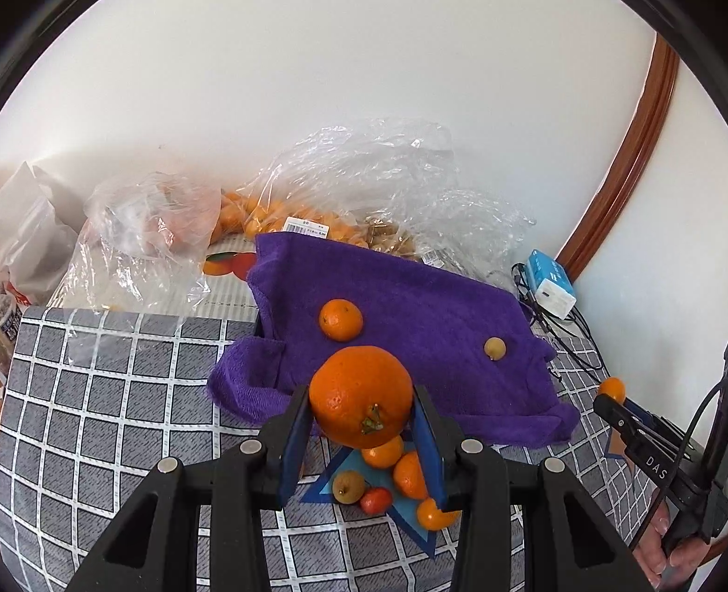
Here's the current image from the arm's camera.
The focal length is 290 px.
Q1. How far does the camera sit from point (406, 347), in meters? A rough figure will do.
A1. The camera is 0.29 meters from point (406, 347).

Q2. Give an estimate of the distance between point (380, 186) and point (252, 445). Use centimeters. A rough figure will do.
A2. They're about 38 centimeters apart.

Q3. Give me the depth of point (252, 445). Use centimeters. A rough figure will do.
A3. I'd estimate 7 centimeters.

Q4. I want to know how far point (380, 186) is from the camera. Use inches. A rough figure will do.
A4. I'd estimate 15 inches.

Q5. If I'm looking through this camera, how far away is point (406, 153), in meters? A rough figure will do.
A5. The camera is 0.37 meters from point (406, 153).

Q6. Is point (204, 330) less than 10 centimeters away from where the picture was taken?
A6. nope

